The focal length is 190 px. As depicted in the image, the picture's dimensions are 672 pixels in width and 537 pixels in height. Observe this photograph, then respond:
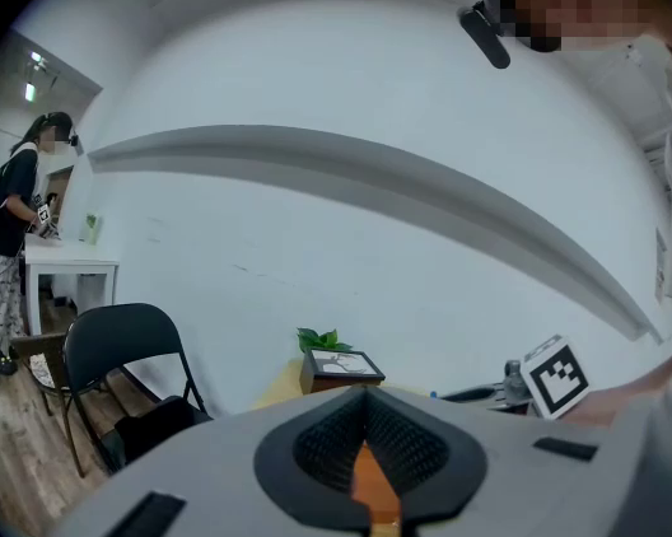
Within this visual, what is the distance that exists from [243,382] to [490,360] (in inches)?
41.92

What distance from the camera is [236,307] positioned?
0.745 m

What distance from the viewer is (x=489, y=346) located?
585mm

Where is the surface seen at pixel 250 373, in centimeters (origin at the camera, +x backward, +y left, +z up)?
(-72.4, 37.7, -43.3)

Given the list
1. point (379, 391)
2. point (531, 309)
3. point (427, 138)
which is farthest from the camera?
point (531, 309)

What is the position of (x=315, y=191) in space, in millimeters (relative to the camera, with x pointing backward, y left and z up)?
(-720, 83, 292)

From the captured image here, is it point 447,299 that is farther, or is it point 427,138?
point 447,299

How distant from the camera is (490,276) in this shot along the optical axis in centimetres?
60.3

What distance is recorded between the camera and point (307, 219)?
718 mm

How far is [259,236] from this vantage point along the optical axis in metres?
0.744

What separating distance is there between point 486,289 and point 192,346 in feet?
4.301

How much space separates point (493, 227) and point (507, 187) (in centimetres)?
19.6

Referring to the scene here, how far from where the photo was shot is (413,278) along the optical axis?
64.8cm

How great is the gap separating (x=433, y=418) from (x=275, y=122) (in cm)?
81.9

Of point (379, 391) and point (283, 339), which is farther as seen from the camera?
point (283, 339)

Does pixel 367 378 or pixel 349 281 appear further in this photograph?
pixel 349 281

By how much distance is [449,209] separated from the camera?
0.642m

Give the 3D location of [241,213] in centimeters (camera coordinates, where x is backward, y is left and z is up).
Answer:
(-76.4, 39.0, 23.0)

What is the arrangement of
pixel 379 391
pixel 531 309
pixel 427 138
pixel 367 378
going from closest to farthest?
pixel 379 391 → pixel 367 378 → pixel 427 138 → pixel 531 309

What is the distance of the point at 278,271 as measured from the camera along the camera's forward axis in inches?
28.48

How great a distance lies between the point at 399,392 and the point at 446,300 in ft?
2.141

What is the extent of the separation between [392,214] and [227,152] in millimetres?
805

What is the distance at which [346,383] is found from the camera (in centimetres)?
43.8
